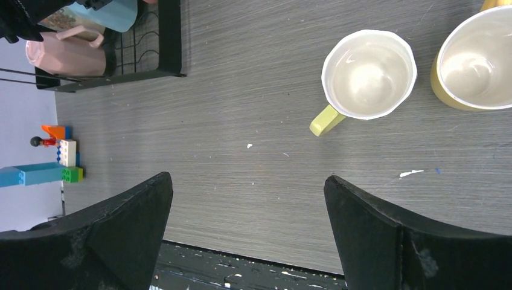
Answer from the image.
**Question:** If x runs from the photo's left edge rightward, is the deeper yellow mug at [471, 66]'s x minus the yellow handle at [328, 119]'s x negative?
**Answer:** No

**Question:** After rotating the image 180 degrees, does the deeper yellow mug appear to the left of the yellow handle?
**Answer:** Yes

